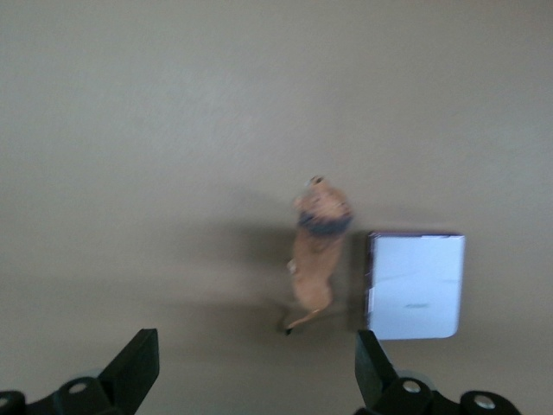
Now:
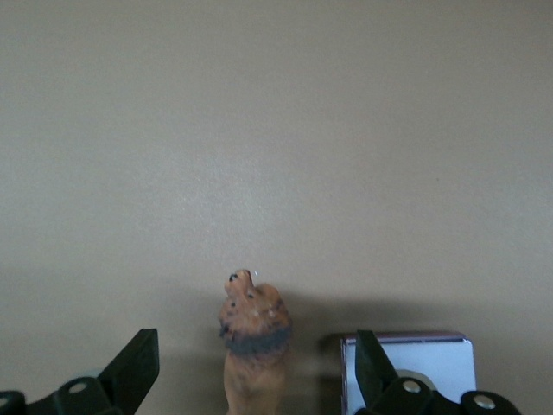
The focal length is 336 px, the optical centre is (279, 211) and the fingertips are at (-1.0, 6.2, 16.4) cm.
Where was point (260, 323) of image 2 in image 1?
[340, 212]
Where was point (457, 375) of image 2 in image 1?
[446, 261]
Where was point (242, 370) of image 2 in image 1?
[316, 247]
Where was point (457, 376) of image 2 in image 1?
[446, 261]
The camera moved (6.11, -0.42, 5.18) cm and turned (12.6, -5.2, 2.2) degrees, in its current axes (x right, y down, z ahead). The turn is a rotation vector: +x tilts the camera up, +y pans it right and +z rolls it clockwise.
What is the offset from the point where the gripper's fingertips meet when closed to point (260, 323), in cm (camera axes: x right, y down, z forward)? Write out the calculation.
In image 1: (340, 212)
Lens distortion: small
Corrected for the turn = (340, 212) rotated by (-12.6, 5.2, -2.2) degrees = (376, 285)
Disparity in x = 376 − 260 = 116 px
Pixels from centre = 376 − 279 = 97 px
Depth = (focal length × move right − pixels from centre × move ahead) ÷ disparity = (336 × 6.11 − 97 × 5.18) ÷ 116 = (2052.96 − 502.46) ÷ 116 = 1550.5 ÷ 116 = 13.4 cm
Right of the camera = (x − centre x) × depth ÷ focal length = (260 − 279) × 13.4 ÷ 336 = -0.8 cm
Down from the camera = (y − centre y) × depth ÷ focal length = (323 − 211) × 13.4 ÷ 336 = 4.5 cm
From the fingertips = (right, down, depth) − fingertips = (-0.8, 4.5, 13.4) − (-1.0, 6.2, 16.4) = (0.2, -1.7, -3.0) cm
Is that point where the fingertips would close? no
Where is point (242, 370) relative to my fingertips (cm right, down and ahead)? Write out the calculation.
In image 1: (316, 247)
Lens distortion: small
Corrected for the turn = (316, 247) rotated by (-12.6, 5.2, -2.2) degrees = (353, 324)
Disparity in x = 353 − 242 = 111 px
Pixels from centre = 353 − 279 = 74 px
Depth = (focal length × move right − pixels from centre × move ahead) ÷ disparity = (336 × 6.11 − 74 × 5.18) ÷ 111 = (2052.96 − 383.32) ÷ 111 = 1669.64 ÷ 111 = 15.0 cm
Right of the camera = (x − centre x) × depth ÷ focal length = (242 − 279) × 15.0 ÷ 336 = -1.7 cm
Down from the camera = (y − centre y) × depth ÷ focal length = (370 − 211) × 15.0 ÷ 336 = 7.1 cm
From the fingertips = (right, down, depth) − fingertips = (-1.7, 7.1, 15.0) − (-1.0, 6.2, 16.4) = (-0.7, 0.9, -1.4) cm
Is that point where the fingertips would close? yes
